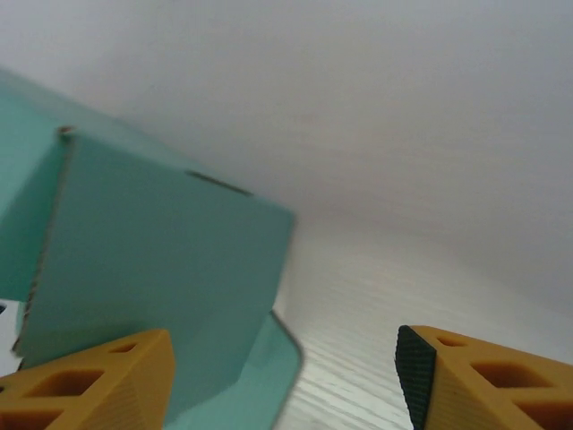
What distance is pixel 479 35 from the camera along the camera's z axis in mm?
118

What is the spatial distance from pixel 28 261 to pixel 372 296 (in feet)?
0.358

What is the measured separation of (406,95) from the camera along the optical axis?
0.425 ft

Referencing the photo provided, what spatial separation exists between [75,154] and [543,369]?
0.334 feet

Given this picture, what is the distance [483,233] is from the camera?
0.382 feet

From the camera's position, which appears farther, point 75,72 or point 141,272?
point 75,72

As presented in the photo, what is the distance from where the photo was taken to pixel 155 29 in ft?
0.656

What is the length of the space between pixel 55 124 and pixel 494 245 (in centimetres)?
12.8

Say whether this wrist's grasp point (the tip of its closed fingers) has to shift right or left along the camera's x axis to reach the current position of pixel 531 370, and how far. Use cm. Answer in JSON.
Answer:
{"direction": "right", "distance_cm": 4.6}

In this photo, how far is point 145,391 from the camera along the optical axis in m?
0.077

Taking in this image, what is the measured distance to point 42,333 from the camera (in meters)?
0.073

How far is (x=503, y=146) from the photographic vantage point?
114mm

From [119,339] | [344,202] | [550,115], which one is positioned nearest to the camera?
[119,339]

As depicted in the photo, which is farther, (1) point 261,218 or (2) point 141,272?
(1) point 261,218

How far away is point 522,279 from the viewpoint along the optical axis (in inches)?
4.37

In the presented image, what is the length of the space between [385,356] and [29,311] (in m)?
0.114

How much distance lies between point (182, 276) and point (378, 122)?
0.091m

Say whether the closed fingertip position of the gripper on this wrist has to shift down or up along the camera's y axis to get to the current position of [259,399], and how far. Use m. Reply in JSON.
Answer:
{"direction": "down", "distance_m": 0.050}

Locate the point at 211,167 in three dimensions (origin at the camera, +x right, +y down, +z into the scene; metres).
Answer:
(-0.039, -0.023, 0.176)

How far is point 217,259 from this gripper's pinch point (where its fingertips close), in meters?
0.038

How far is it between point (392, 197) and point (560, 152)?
0.173 ft

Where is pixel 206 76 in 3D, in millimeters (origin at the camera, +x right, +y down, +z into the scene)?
(-42, -71, 180)

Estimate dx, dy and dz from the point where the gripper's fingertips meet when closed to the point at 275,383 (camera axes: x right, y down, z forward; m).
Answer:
(-0.007, 0.040, 0.062)

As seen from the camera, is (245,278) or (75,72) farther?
(75,72)

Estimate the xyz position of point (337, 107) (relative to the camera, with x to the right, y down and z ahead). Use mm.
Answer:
(20, -44, 143)

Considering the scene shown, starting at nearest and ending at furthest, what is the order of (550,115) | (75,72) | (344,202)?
1. (550,115)
2. (344,202)
3. (75,72)

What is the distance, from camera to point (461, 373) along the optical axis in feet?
0.218
